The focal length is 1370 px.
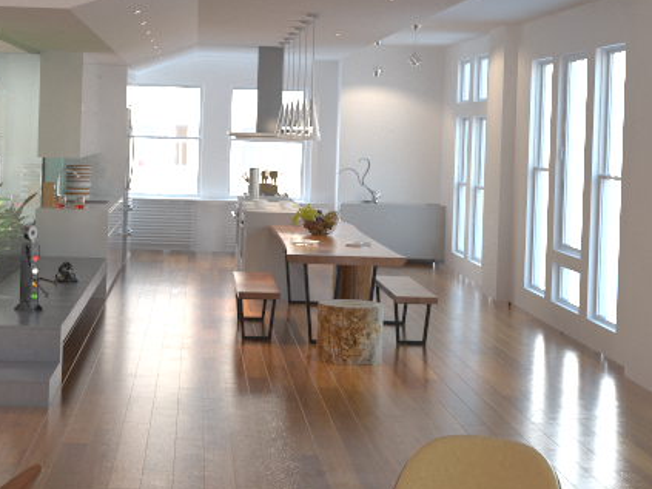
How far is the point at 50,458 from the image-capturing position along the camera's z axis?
6.59 m

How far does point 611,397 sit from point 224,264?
793 centimetres

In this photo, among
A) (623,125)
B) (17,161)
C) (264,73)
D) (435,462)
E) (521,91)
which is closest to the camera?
(435,462)

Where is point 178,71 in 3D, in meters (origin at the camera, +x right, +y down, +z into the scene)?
(-1.92, -2.24, 17.55)

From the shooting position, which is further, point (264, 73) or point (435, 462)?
point (264, 73)

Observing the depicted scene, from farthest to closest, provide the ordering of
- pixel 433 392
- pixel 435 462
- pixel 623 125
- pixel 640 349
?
pixel 623 125
pixel 640 349
pixel 433 392
pixel 435 462

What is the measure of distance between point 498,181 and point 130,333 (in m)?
4.61

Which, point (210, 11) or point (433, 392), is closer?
point (433, 392)

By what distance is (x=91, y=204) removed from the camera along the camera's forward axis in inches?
529

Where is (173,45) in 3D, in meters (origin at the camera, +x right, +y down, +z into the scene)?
(-1.56, -2.04, 13.85)

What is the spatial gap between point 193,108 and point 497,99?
530 cm

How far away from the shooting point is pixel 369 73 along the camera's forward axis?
56.6ft

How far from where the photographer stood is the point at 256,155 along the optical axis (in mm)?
17844

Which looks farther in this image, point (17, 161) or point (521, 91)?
point (521, 91)

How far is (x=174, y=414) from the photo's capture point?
25.4 feet

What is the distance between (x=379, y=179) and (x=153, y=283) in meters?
4.36

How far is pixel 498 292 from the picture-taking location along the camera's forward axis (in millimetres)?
13639

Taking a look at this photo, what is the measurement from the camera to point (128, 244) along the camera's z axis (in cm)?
1665

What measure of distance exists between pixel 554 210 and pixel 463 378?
316 cm

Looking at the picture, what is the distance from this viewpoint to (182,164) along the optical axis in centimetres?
1776

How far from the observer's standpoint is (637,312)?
30.7 feet

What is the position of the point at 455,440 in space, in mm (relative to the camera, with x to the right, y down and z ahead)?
(376, 570, 4096)

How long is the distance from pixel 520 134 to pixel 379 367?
4.45 meters
